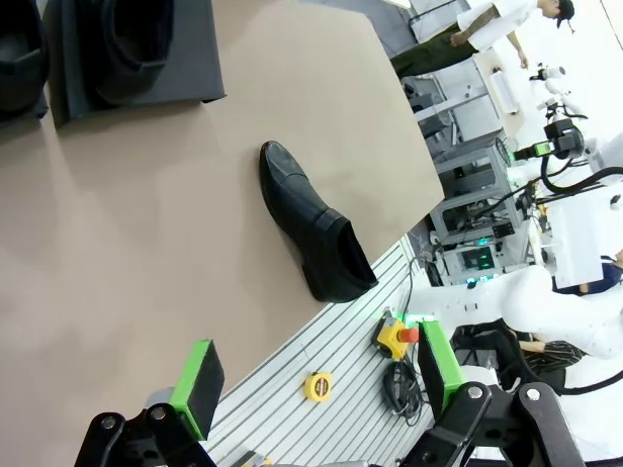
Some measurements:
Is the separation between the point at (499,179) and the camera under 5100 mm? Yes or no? yes
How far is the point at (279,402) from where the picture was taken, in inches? Close to 25.9 in.
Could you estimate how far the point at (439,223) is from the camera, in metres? 2.867 m or so.
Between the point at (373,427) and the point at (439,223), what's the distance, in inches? It comes to 90.3 in.
